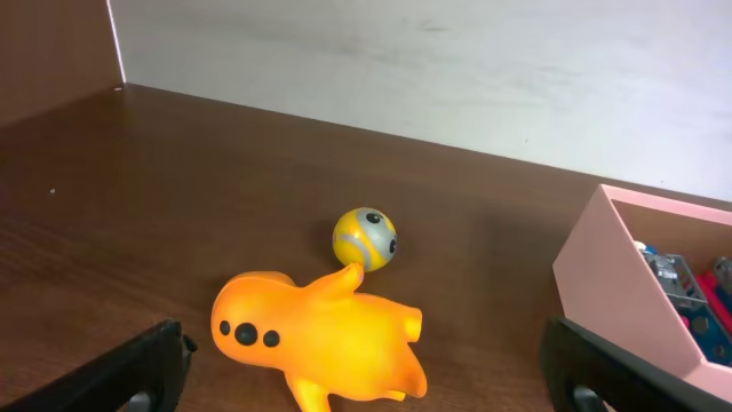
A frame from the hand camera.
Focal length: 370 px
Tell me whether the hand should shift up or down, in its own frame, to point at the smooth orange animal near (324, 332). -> down
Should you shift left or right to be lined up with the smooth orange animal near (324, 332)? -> left
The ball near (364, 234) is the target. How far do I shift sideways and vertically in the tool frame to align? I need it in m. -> left: 0.003, then down: 0.083
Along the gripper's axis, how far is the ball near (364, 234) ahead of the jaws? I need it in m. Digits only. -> 0.195
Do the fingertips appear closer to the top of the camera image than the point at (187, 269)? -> no
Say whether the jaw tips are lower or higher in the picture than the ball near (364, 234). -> lower
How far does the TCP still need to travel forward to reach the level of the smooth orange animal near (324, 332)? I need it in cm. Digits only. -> 9.0
